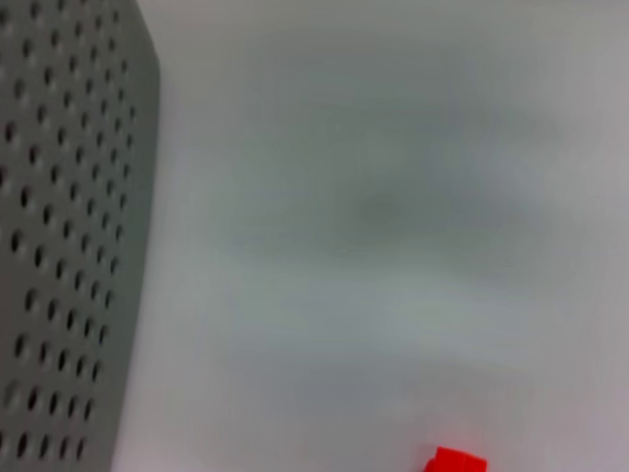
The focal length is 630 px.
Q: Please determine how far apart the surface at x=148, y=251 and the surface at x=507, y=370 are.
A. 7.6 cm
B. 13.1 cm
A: B
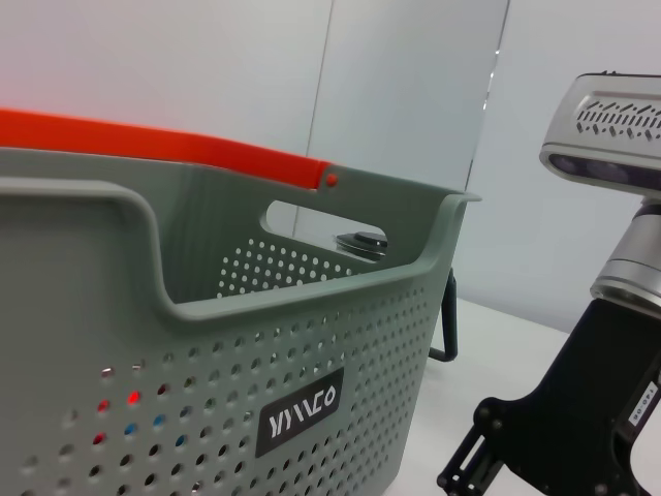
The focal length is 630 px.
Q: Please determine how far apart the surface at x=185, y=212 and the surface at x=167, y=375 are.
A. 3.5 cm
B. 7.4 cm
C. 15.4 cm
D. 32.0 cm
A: D
